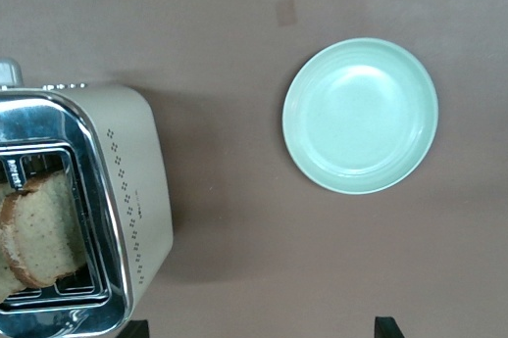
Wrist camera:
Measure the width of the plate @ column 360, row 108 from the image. about 20.1 cm
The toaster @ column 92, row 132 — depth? about 33.2 cm
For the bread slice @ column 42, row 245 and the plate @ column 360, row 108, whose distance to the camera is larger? the plate
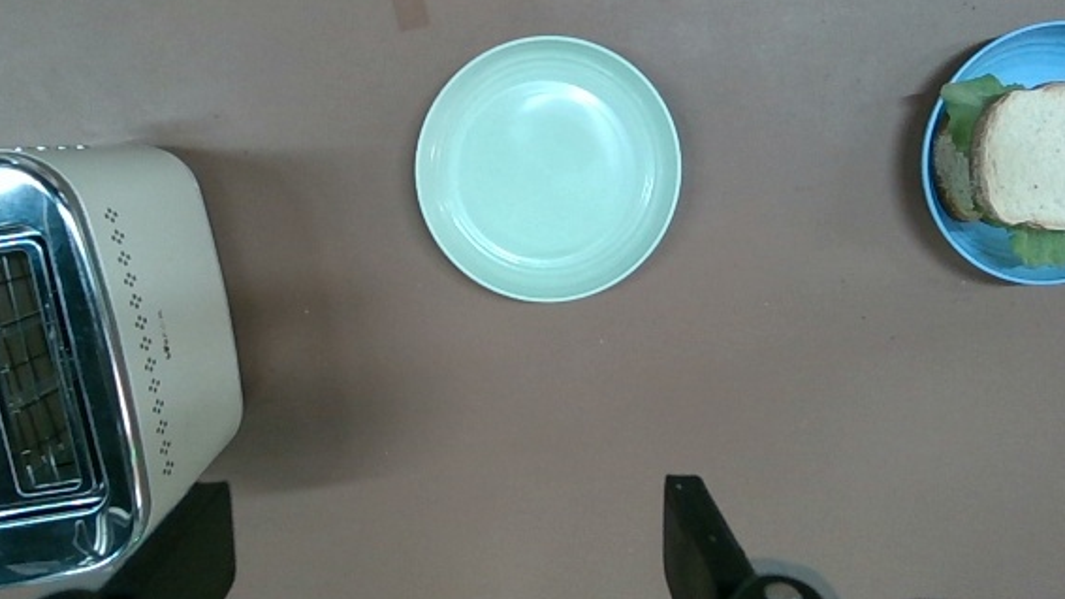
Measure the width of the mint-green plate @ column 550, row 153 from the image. about 19.8 cm
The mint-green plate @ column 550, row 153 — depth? about 56.1 cm
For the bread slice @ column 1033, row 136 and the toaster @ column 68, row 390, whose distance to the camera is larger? the bread slice
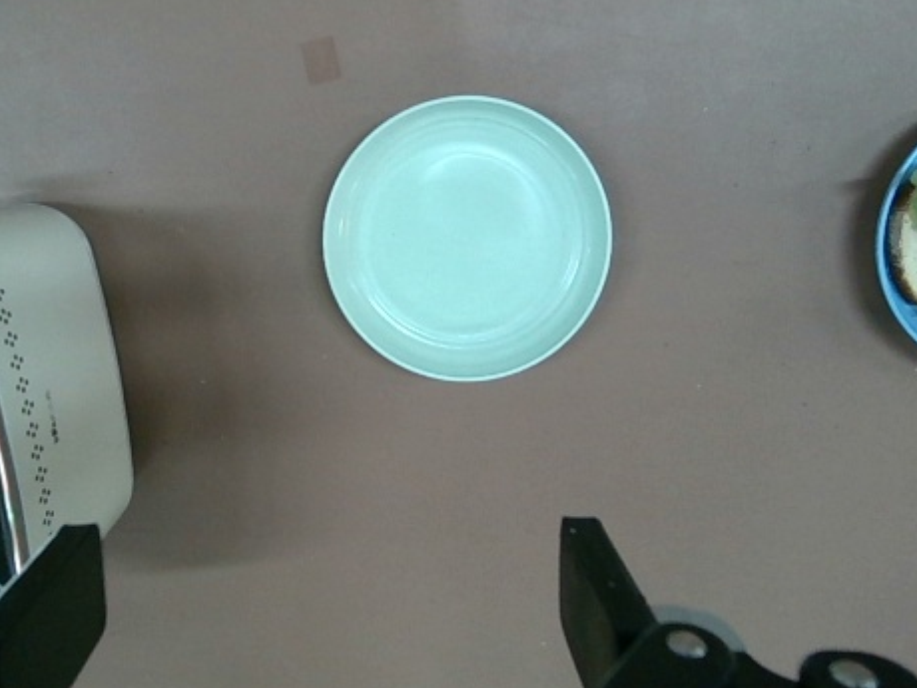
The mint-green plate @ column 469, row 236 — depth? about 55.0 cm
